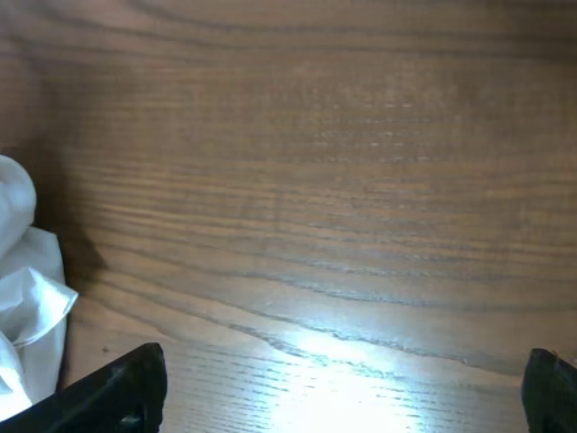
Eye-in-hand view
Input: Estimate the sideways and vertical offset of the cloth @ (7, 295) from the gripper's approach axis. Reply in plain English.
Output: Aligning the claw with the cloth @ (7, 295) in the tool frame takes 22.3 cm to the left and 8.1 cm down.
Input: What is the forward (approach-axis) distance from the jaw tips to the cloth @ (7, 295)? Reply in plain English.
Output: Along the gripper's pointing direction, the cloth @ (7, 295) lies ahead of the fingertips by 15.3 cm.
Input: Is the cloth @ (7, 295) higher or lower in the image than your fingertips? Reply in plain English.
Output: The cloth @ (7, 295) is higher in the image.
